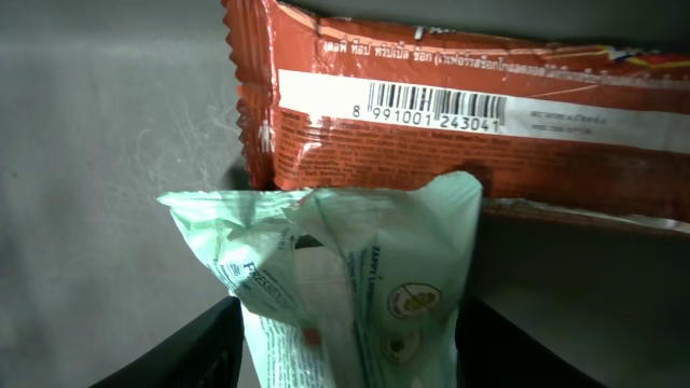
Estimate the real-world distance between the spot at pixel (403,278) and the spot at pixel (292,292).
Going straight from the spot at pixel (403,278) to the spot at pixel (292,292) covers 0.025 m.

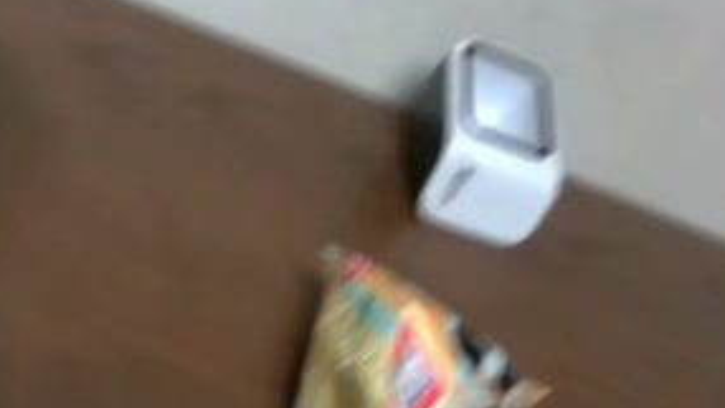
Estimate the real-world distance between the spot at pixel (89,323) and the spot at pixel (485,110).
Going straight from the spot at pixel (89,323) to the spot at pixel (485,110) covers 0.319 m.

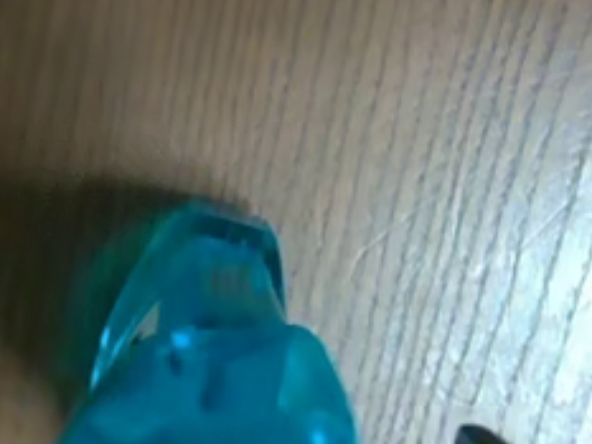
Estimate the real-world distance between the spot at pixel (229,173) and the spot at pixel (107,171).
Going straight from the spot at pixel (229,173) to the spot at pixel (107,171) covers 0.031 m.

